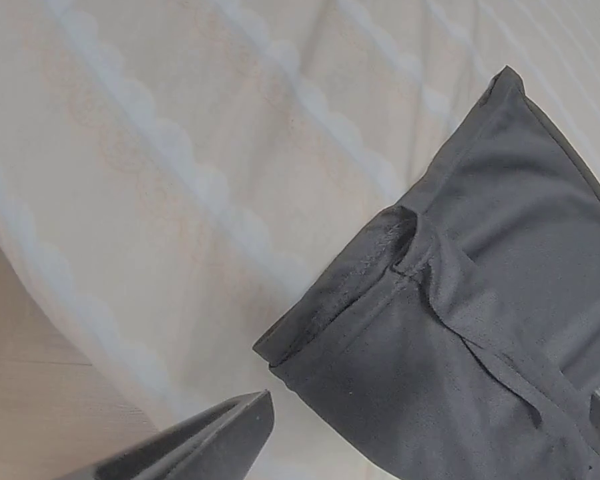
* **distant one of the surface at (149, 81), the surface at (237, 434):** the surface at (149, 81)
* **distant one of the surface at (189, 383), the surface at (480, 117):** the surface at (480, 117)
* **the surface at (237, 434) → the surface at (149, 81) length:** 16.0 cm
* **the surface at (151, 165) camera depth:** 16.3 cm
* **Euclidean distance the surface at (480, 117) to the surface at (369, 404):** 20.6 cm
